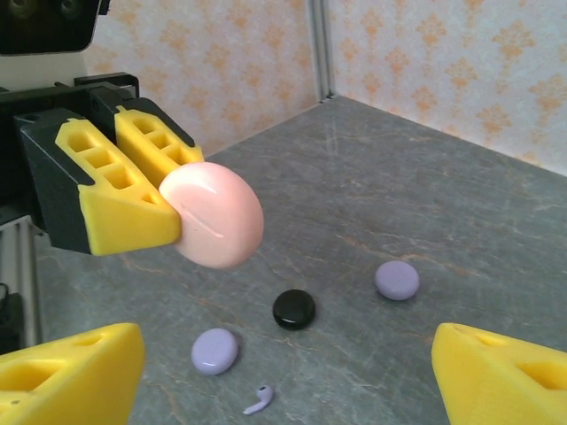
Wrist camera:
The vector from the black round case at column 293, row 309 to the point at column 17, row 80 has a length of 31.3 centimetres.
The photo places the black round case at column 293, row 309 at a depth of 38.4 centimetres.
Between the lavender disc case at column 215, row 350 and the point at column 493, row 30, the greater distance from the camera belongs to the point at column 493, row 30.
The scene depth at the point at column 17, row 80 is 15.5 centimetres.
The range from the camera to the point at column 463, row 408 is 7.9 centimetres.
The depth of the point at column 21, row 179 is 15.9 centimetres.
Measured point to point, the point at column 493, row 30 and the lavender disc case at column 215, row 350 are 58.7 centimetres apart.
